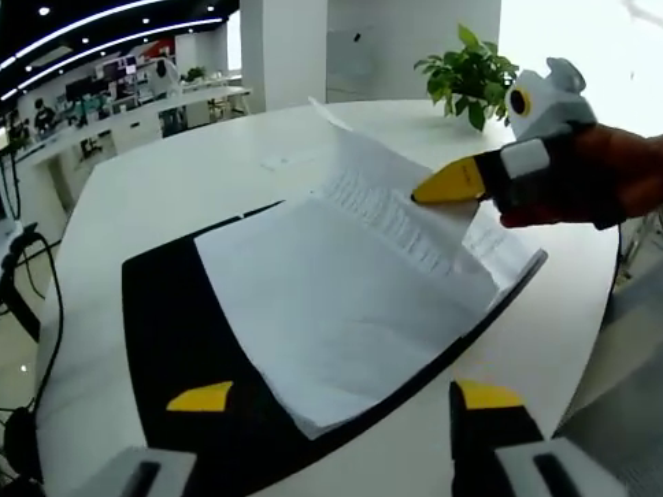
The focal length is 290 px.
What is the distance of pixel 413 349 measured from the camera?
21.8cm

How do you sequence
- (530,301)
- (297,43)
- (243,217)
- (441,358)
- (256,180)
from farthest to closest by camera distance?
(297,43), (256,180), (243,217), (530,301), (441,358)

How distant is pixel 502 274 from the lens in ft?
0.910

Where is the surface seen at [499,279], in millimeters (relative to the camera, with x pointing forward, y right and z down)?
(273, 181, 33)

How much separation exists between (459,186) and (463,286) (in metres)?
0.134

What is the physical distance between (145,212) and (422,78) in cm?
282.7

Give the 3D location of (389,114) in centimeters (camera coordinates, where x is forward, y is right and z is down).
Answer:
(99.8, 21.6, -51.2)

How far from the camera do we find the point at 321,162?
561mm

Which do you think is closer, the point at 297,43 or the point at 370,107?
the point at 370,107

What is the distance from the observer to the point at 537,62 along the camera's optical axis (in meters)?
1.542

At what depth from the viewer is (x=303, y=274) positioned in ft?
0.967

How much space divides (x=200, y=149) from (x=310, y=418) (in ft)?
2.344

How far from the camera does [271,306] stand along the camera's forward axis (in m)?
0.262

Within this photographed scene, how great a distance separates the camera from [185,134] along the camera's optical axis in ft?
2.778

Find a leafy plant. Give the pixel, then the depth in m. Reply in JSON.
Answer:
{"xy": [467, 70], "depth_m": 0.743}

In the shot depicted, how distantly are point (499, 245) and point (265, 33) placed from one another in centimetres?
283.9

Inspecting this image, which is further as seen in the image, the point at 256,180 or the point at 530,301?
the point at 256,180

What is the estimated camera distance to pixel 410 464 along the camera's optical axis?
14.8 cm
